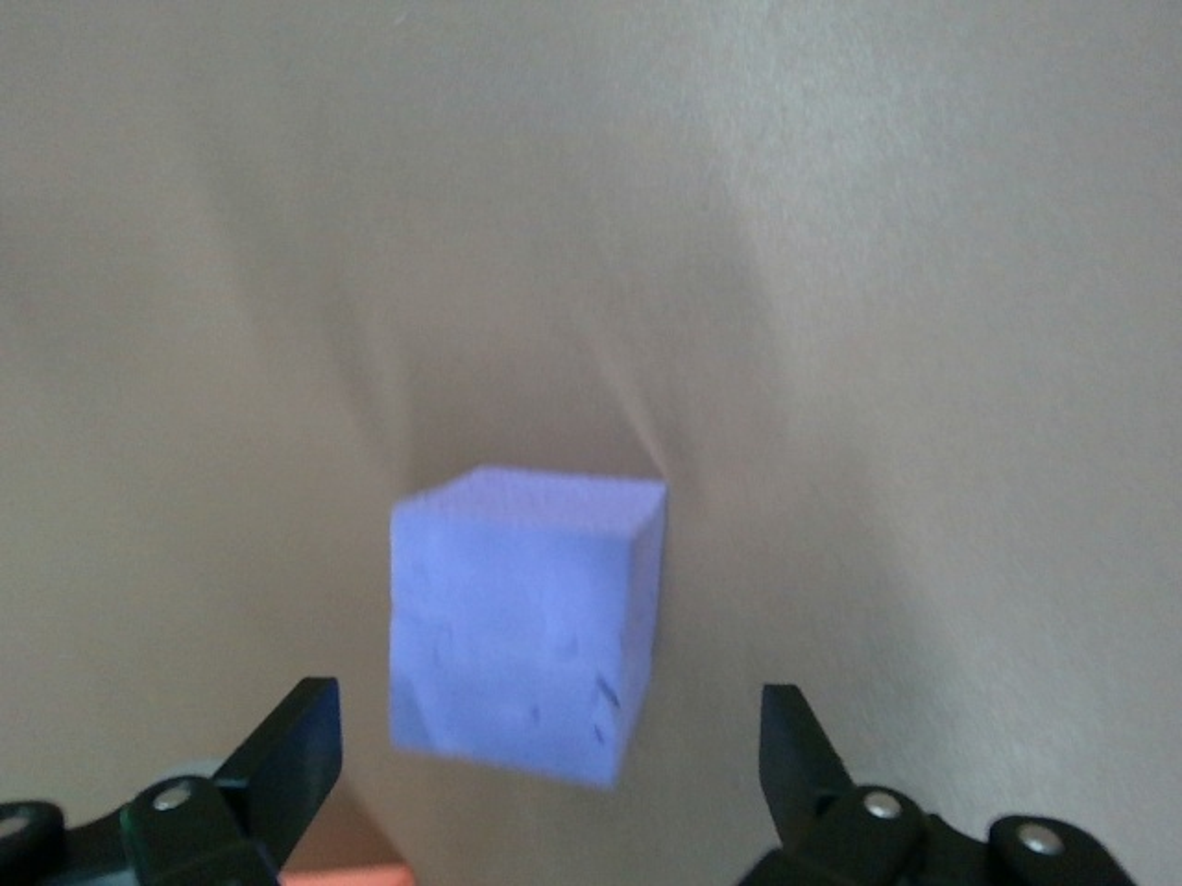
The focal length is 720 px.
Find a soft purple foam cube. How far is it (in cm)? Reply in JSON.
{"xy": [527, 571], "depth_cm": 16.5}
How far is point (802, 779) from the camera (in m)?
0.118
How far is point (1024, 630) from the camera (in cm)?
19.8
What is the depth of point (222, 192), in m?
0.230
